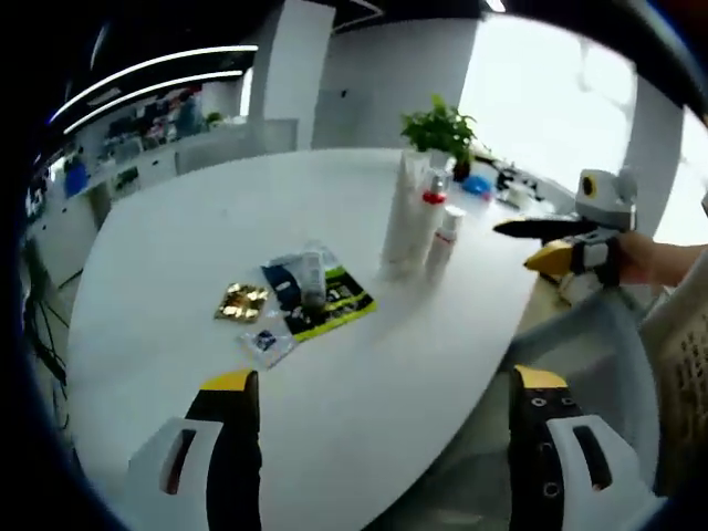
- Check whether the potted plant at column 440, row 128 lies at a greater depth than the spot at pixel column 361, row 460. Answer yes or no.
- Yes.
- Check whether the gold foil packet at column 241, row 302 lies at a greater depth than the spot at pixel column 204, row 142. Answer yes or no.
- No.
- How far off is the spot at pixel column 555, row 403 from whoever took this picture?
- Approx. 6.4 centimetres.
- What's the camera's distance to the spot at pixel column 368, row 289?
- Approx. 33.1 centimetres.
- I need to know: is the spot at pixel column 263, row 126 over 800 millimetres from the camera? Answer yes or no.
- Yes.
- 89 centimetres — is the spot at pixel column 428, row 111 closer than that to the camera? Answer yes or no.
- No.
